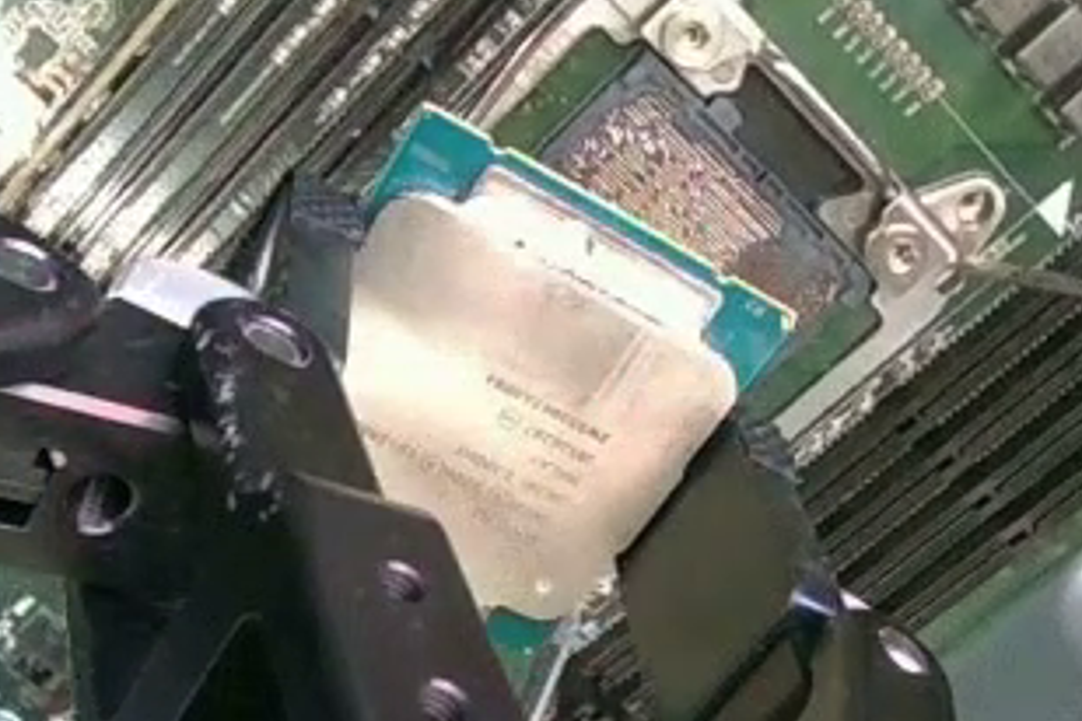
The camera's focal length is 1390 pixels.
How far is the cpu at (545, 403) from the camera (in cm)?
15.2
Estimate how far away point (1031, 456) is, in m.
0.228
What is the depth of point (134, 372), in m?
0.112
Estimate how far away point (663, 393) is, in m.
0.147
